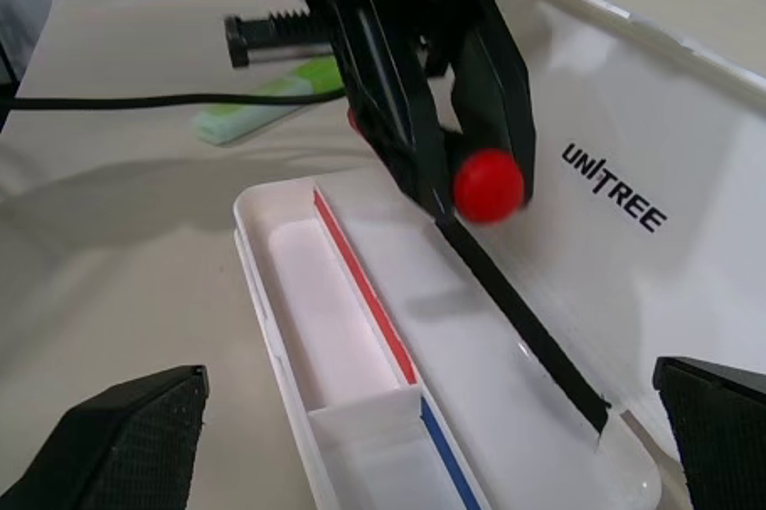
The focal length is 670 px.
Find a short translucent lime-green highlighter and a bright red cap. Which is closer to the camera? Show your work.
Short translucent lime-green highlighter: pixel (253, 113), depth ≈ 36.0 cm
Bright red cap: pixel (489, 182), depth ≈ 17.5 cm
Comparison: 17.5 < 36.0
Closer to the camera: bright red cap
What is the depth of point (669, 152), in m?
0.166
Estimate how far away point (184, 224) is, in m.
0.279
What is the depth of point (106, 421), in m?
0.072
